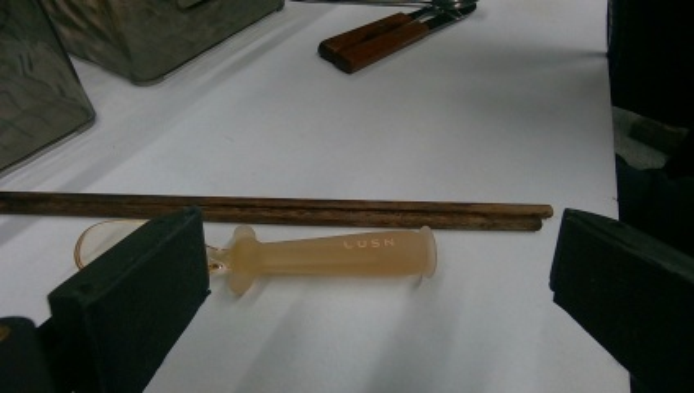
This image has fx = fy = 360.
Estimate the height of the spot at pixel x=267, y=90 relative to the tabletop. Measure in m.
About 0.000 meters

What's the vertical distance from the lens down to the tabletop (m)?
About 0.133 meters

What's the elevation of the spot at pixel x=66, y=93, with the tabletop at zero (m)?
About 0.021 meters

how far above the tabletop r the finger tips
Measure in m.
About 0.042 meters

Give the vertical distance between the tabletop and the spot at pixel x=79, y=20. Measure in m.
About 0.028 meters

